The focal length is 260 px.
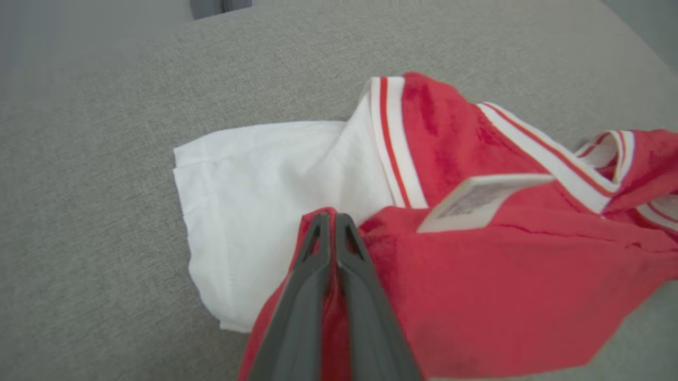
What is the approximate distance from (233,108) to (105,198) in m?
0.087

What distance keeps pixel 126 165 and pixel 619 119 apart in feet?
1.425

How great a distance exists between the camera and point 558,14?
32.6 cm

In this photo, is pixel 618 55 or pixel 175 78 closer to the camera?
pixel 175 78

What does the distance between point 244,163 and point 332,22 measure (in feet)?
0.529

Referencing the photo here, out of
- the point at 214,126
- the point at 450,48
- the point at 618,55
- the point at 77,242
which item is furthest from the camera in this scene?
the point at 618,55

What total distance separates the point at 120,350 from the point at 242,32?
221 mm

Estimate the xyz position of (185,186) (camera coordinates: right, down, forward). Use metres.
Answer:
(-0.084, -0.009, 0.141)

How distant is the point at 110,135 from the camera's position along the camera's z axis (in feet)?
0.483

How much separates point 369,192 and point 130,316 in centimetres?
12.5

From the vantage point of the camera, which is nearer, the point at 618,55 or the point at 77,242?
the point at 77,242

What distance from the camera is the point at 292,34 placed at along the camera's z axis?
20.6 centimetres

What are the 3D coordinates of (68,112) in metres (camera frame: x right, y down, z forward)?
(-0.168, -0.056, 0.150)

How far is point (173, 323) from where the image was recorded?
0.382 ft

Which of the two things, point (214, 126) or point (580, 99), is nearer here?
point (214, 126)

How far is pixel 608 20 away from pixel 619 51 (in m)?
0.085

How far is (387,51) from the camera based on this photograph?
8.43 inches

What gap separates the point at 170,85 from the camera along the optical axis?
167 millimetres

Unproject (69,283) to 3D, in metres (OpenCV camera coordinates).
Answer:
(-0.127, 0.038, 0.115)

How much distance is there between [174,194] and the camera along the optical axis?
13.8 centimetres

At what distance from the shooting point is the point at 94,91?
0.159 metres

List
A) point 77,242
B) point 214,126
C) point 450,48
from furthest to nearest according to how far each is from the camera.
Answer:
point 450,48
point 214,126
point 77,242

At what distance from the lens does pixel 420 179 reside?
13.4 centimetres
